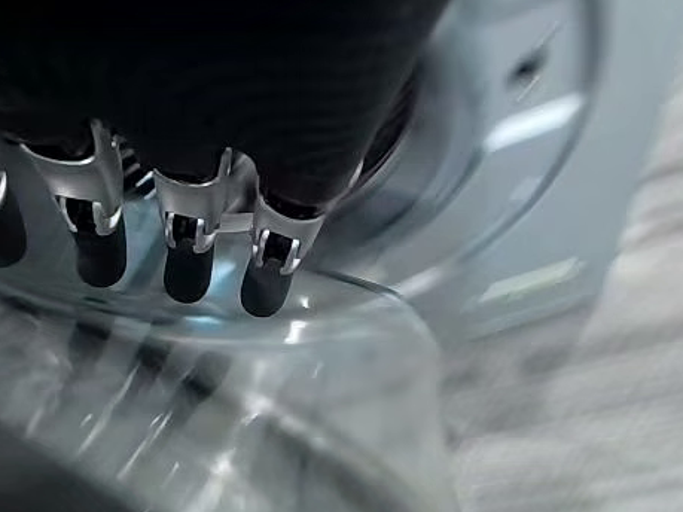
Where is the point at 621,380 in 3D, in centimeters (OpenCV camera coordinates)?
(32.2, 14.3, 56.5)

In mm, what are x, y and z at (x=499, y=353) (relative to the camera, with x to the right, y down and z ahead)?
(200, 124, 614)

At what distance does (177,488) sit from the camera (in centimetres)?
18.9

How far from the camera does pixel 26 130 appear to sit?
7.8cm

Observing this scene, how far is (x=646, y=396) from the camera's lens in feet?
1.818

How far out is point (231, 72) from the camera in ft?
0.175

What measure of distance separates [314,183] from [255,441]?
16.2 centimetres

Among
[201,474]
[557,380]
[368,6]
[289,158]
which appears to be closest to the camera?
[368,6]

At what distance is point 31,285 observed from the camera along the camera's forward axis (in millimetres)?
173

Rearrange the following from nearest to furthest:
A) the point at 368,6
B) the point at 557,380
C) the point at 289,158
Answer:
the point at 368,6 → the point at 289,158 → the point at 557,380

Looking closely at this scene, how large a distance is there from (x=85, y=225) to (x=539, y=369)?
1.912 ft

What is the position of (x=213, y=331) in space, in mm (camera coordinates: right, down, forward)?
(-56, 33, 201)

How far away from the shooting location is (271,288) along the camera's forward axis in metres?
0.144

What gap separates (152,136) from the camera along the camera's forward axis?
0.214 feet

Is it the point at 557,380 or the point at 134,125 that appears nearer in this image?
the point at 134,125

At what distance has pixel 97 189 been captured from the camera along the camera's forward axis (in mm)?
119

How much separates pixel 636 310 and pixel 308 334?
1.605 ft

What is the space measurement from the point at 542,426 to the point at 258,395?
0.486 m

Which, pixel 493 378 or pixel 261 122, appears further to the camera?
pixel 493 378

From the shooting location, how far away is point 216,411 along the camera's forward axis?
0.202 m

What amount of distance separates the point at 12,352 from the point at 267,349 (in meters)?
0.101

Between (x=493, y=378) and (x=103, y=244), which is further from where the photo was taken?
(x=493, y=378)
